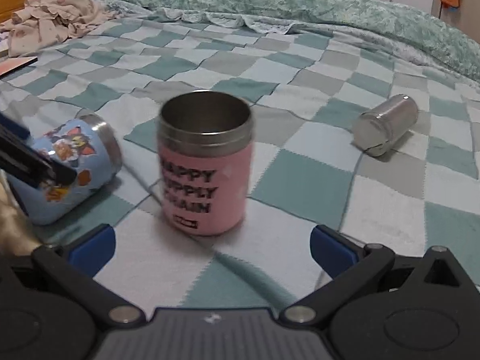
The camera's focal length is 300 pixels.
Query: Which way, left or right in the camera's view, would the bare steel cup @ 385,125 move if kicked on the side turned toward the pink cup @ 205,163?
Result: Right.
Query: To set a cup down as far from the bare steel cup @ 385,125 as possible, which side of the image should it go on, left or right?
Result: Left.
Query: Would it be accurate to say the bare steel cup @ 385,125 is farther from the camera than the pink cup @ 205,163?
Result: Yes.
